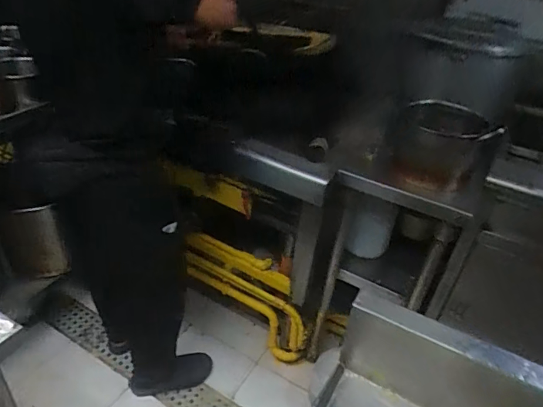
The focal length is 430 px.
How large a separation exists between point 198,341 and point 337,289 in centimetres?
56.8

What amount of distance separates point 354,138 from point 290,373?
2.736ft

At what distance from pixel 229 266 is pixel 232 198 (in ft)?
0.894

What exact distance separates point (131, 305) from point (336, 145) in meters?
0.976

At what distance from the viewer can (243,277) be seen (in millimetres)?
1457

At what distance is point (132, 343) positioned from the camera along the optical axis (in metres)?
1.597

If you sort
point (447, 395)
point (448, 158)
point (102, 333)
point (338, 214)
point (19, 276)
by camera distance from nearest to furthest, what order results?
point (447, 395) < point (448, 158) < point (338, 214) < point (19, 276) < point (102, 333)

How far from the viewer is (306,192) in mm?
1149

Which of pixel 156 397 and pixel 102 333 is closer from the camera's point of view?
pixel 156 397

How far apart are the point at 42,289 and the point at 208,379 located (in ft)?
2.113

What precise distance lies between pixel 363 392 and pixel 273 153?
64.3 cm

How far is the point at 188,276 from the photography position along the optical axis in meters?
1.606

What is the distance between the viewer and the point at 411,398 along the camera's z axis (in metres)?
0.654

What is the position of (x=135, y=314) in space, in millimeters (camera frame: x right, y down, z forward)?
(-509, 416, 1629)

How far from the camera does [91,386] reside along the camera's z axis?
1.383m

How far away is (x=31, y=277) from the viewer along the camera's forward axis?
56.35 inches

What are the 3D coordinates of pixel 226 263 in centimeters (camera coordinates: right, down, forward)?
(-15.2, 20.3, 146.3)

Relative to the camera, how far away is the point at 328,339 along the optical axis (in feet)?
4.765

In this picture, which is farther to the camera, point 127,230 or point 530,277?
point 127,230

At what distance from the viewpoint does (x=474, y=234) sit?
3.800 feet

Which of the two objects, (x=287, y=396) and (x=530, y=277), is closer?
(x=530, y=277)

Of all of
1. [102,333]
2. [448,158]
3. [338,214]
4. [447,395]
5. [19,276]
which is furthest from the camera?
[102,333]

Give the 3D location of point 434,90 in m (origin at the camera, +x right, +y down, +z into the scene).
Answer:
(0.489, -0.340, 1.299)
